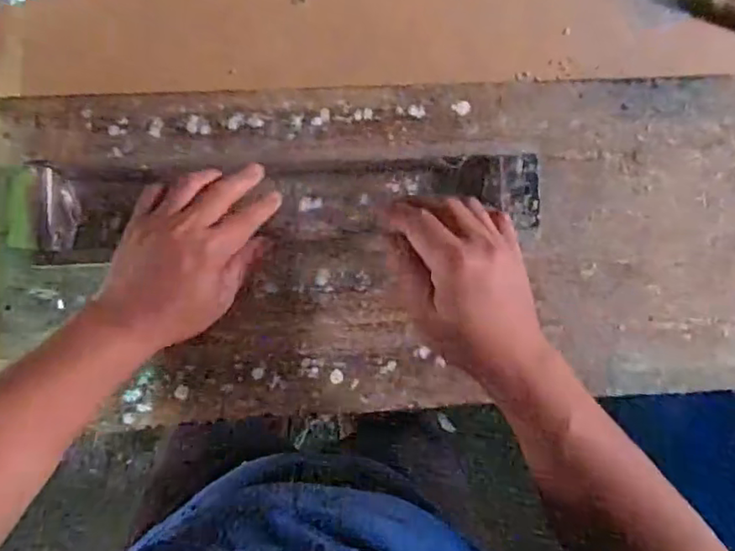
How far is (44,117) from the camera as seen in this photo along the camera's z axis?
52.5 cm

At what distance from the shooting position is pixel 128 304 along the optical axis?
1.361 ft

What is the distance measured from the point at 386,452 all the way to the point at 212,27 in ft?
1.456

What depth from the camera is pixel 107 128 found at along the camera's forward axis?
1.738ft

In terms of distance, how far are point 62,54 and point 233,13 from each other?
16.8 cm

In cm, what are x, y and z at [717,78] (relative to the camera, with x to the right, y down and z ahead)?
(34.1, -19.2, 56.3)

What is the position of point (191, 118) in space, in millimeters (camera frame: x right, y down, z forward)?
(-159, -142, 531)

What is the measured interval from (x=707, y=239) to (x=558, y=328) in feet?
0.559

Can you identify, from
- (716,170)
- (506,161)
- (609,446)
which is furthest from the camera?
(716,170)

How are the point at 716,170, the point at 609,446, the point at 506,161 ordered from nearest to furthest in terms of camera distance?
1. the point at 609,446
2. the point at 506,161
3. the point at 716,170

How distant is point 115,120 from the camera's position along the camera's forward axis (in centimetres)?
53.0

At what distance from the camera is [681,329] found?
0.553 meters

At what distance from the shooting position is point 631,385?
21.29 inches

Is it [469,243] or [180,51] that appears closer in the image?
[469,243]

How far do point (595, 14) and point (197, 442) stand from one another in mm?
575

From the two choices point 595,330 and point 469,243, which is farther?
point 595,330

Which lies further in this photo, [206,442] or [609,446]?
[206,442]

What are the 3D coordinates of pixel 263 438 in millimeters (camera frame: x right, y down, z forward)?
(-90, 141, 522)

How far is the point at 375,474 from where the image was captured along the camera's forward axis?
52.3 centimetres

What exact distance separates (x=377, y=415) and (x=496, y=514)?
0.129 m

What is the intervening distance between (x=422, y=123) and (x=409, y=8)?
0.143 meters

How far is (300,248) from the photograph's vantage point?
0.534 m

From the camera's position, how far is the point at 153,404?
0.520 metres
